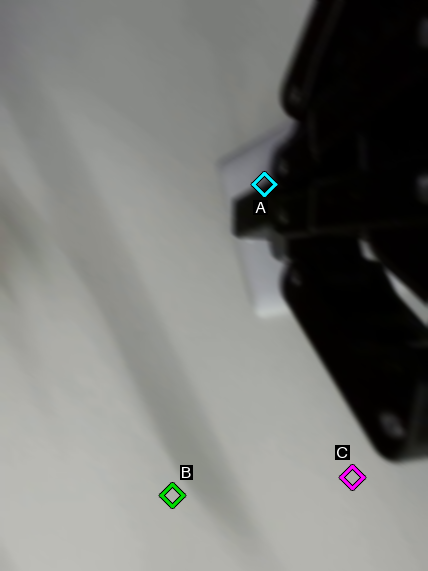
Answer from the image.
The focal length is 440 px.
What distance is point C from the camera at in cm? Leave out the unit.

18.6

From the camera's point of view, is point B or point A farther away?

point B

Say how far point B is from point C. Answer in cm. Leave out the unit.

12.9

